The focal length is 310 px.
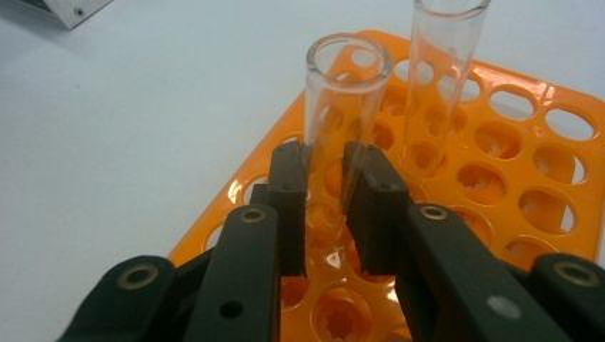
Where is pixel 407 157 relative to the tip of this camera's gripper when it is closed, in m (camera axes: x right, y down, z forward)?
(0.032, -0.012, 0.007)

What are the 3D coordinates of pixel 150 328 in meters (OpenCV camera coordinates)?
(-0.024, 0.025, 0.049)

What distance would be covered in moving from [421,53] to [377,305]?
0.074 meters

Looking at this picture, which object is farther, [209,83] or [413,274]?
[209,83]

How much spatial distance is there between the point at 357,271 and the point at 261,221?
0.047 m

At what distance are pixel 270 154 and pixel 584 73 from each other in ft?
0.715

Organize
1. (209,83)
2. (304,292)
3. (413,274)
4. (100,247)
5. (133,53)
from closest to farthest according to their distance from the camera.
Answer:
(413,274)
(304,292)
(100,247)
(209,83)
(133,53)

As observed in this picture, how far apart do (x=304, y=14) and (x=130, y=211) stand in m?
0.200

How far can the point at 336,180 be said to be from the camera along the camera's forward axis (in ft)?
0.270

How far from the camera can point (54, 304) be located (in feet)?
0.495

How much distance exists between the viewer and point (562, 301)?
0.054 m

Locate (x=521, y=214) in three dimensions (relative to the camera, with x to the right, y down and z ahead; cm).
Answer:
(7.8, 1.6, 10.9)

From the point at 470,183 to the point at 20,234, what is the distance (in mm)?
230

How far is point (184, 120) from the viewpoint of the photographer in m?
0.206

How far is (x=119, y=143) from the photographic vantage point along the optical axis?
20.0cm

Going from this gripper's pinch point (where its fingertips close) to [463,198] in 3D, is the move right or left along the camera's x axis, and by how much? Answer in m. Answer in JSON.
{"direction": "right", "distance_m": 0.049}

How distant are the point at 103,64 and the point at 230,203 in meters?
0.202

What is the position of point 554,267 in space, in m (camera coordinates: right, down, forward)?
(0.049, 0.019, 0.060)

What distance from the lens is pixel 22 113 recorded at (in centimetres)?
22.0

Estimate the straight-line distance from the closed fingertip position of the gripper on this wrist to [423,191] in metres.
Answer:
0.036

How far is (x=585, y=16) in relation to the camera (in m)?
0.230

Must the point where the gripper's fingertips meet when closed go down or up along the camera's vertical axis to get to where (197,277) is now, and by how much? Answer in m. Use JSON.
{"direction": "down", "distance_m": 0.017}

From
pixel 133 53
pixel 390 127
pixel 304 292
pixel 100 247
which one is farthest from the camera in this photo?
pixel 133 53

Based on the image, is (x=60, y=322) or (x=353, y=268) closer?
(x=353, y=268)

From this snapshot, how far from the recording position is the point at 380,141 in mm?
132

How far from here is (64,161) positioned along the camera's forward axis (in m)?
0.196
